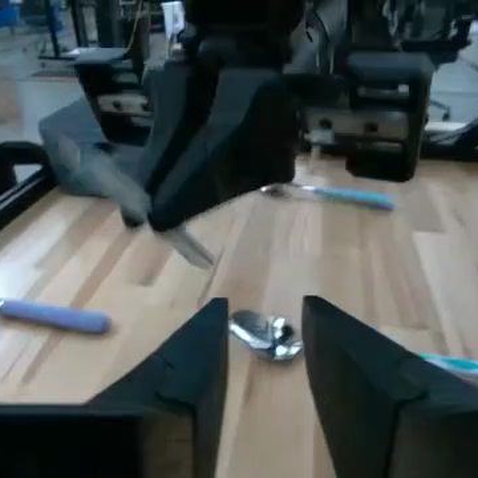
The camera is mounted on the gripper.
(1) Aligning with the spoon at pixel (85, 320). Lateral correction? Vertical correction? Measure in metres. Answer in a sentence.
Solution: Move 0.116 m left and 0.103 m down to align with the spoon at pixel (85, 320).
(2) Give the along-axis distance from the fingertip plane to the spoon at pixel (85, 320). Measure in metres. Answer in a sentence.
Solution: It's 0.175 m.
